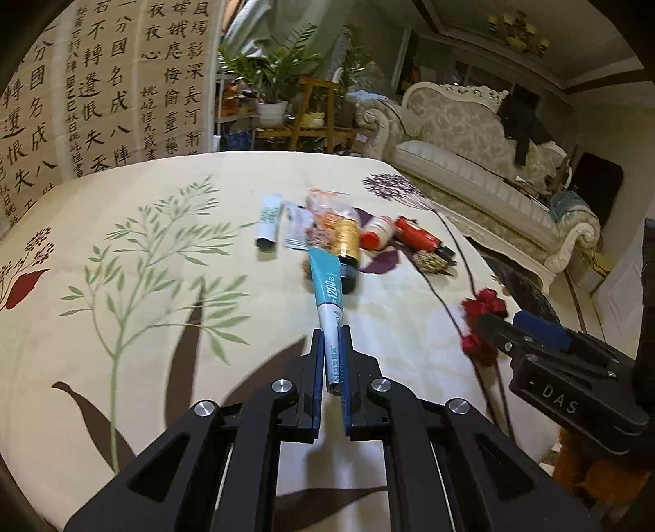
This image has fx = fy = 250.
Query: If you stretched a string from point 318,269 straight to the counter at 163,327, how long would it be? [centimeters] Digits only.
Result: 11.3
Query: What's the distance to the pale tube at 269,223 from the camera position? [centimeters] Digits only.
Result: 22.6
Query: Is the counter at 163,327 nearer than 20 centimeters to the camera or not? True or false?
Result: True.
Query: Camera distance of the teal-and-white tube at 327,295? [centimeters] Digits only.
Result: 13.7
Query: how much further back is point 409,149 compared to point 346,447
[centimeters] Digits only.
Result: 129.6
